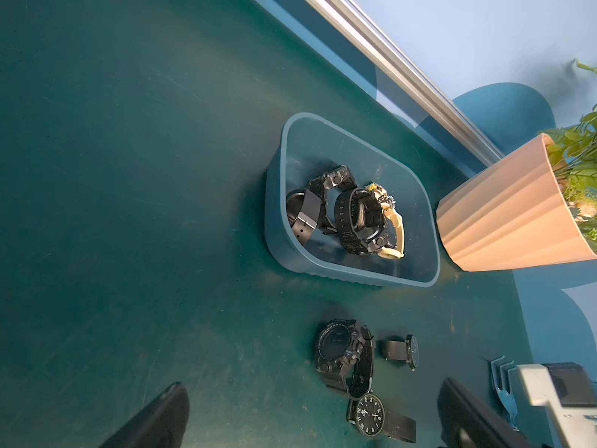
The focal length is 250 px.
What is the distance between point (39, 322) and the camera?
0.556ft

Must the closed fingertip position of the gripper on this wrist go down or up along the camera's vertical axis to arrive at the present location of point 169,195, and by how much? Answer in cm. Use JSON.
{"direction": "up", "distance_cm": 7.8}

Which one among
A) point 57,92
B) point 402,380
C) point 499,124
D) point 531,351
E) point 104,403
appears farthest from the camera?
point 531,351

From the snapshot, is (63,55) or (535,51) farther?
(535,51)

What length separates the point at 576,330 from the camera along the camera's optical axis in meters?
0.50

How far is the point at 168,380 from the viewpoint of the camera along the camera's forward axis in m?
0.19

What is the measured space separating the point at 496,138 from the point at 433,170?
0.16 metres

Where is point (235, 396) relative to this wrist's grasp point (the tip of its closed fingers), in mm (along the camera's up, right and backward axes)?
(-82, -59, -117)

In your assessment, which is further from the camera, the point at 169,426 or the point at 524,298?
the point at 524,298

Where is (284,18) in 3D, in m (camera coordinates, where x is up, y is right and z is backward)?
(0.286, -0.019, -0.388)

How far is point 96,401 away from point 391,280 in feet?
0.84

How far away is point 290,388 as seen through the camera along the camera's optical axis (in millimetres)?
235

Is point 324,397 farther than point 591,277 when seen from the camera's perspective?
No

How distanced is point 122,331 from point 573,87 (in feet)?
2.38

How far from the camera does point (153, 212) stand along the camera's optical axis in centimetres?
22.3

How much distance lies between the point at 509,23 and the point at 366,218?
0.36m

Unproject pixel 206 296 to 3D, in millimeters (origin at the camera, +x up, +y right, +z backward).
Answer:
(-60, -79, -223)

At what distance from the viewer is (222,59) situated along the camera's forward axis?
312 mm

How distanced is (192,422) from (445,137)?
0.60 m

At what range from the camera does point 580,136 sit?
0.37 meters

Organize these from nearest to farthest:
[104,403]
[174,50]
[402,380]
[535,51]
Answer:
1. [104,403]
2. [174,50]
3. [402,380]
4. [535,51]

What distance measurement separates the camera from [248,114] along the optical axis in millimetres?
307

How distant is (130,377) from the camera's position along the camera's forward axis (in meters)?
0.18

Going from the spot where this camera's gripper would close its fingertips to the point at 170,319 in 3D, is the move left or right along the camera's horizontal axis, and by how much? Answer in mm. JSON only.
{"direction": "left", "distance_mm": 108}

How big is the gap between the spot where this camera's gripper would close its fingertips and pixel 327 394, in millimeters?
195

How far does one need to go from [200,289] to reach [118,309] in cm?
5.7

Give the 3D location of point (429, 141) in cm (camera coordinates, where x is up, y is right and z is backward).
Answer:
(16.8, 28.8, -53.5)
